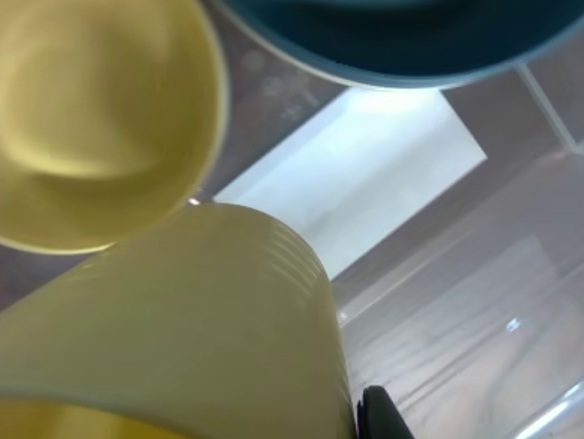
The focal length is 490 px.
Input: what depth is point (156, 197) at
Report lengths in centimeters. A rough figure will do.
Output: 22cm
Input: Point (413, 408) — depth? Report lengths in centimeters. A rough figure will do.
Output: 27cm
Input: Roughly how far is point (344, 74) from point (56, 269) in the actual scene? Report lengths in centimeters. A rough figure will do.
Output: 18cm
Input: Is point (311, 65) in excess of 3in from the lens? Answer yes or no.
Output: Yes
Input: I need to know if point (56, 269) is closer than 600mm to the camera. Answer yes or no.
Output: Yes
